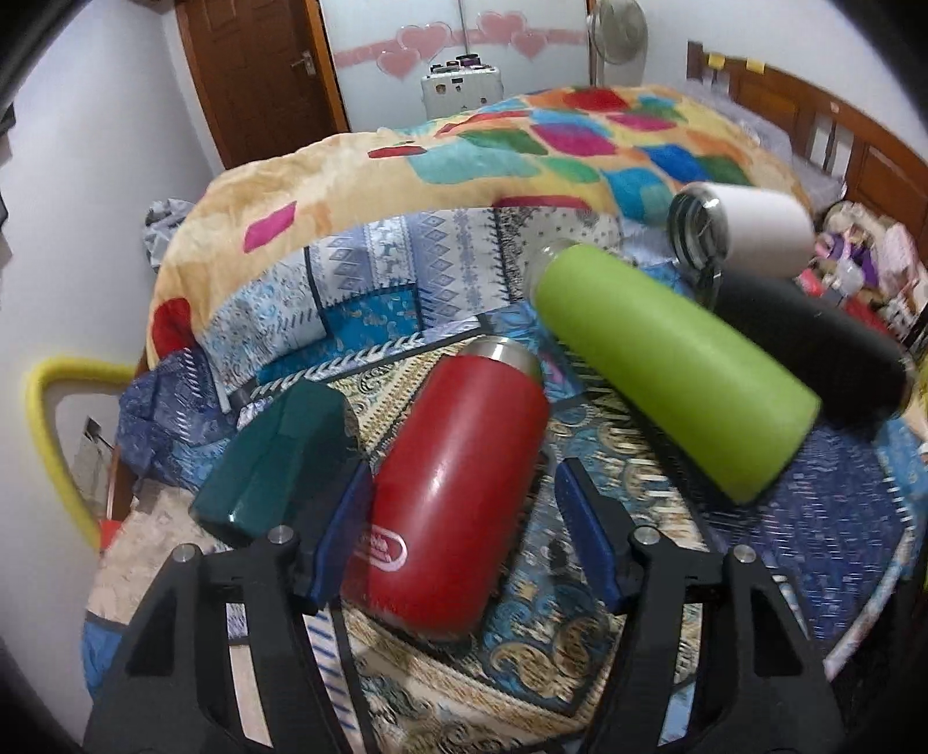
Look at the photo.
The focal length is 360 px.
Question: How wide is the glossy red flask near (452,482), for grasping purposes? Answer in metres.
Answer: 0.05 m

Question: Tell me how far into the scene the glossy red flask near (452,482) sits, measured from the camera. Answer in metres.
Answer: 0.11 m

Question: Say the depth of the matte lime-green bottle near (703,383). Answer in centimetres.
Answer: 13 cm

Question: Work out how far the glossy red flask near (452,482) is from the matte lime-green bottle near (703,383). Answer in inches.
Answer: 4 in

